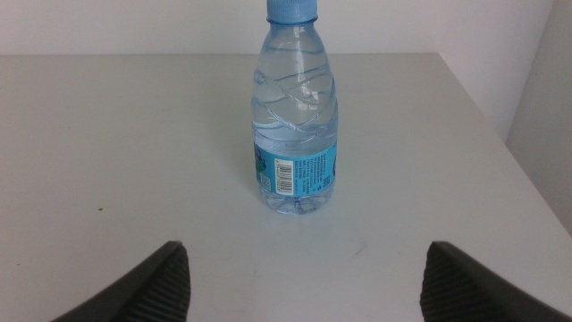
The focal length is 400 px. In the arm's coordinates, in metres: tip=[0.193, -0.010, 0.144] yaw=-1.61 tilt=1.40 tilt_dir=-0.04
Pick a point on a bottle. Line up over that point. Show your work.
Bottle: pixel (295, 103)
Going straight down, the gripper lands: below the picture
Gap right in the picture ≈ 0.001 m
Gap up in the picture ≈ 0.164 m
Picture right, in the arm's axes = (cos(yaw), sin(yaw)) = (cos(-1.61), sin(-1.61)) = (-0.039, -0.999)
Picture up, in the arm's axes = (-sin(yaw), cos(yaw)) = (0.999, -0.039)
Move = gap right × picture right + gap up × picture up = 0.001 × (-0.039, -0.999) + 0.164 × (0.999, -0.039) = (0.164, -0.007) m
Goal = tip + move = (0.193, -0.010) + (0.164, -0.007) = (0.357, -0.017) m
Distance to move = √(0.164² + (-0.007)²) = 0.164 m
Lined up already (within 0.02 m)? 0.164 ≥ 0.02, so no
